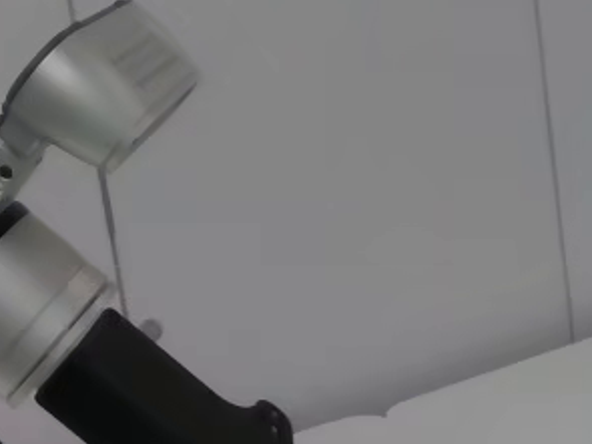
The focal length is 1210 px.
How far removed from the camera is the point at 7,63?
31.50 inches

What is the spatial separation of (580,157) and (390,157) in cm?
17.7

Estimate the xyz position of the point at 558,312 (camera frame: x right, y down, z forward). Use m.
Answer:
(0.218, 0.075, 1.004)

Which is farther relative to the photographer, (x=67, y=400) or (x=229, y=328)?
(x=229, y=328)

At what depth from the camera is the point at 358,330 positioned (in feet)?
3.061

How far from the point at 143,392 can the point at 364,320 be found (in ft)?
1.489

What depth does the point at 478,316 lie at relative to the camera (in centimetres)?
97.4

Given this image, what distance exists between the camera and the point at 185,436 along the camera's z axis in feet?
1.621

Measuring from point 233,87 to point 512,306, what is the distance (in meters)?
0.301

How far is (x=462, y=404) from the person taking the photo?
91.6 centimetres

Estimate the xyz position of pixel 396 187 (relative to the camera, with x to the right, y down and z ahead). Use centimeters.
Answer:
(7.7, -2.6, 92.6)

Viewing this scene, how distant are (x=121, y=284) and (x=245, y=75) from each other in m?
0.171

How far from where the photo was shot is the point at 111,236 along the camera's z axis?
844 mm

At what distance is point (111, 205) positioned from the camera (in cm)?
84.1

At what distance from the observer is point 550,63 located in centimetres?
96.5

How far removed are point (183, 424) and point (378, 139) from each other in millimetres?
455

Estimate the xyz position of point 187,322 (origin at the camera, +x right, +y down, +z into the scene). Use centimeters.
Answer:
(-7.7, 7.2, 87.7)

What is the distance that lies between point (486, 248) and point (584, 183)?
0.344 ft

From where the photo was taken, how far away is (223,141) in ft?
2.841

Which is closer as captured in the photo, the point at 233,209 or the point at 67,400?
the point at 67,400

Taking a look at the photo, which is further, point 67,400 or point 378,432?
point 378,432
